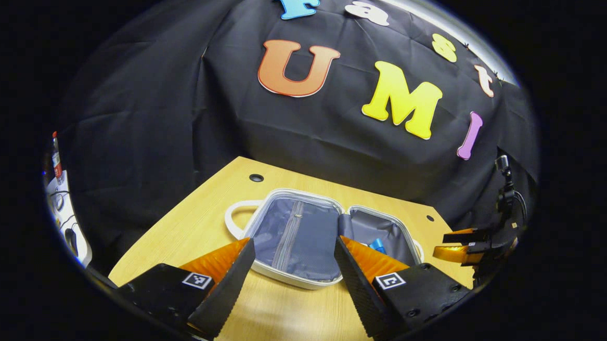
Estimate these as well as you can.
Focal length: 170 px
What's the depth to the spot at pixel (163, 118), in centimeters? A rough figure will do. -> 46 cm
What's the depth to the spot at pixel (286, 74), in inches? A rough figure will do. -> 20 in
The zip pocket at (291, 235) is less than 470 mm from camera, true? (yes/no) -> yes
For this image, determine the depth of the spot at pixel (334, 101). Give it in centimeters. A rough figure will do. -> 55 cm
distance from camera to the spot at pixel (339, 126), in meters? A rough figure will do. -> 0.58 m
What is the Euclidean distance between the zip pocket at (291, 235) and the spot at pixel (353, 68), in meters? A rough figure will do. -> 0.64 m
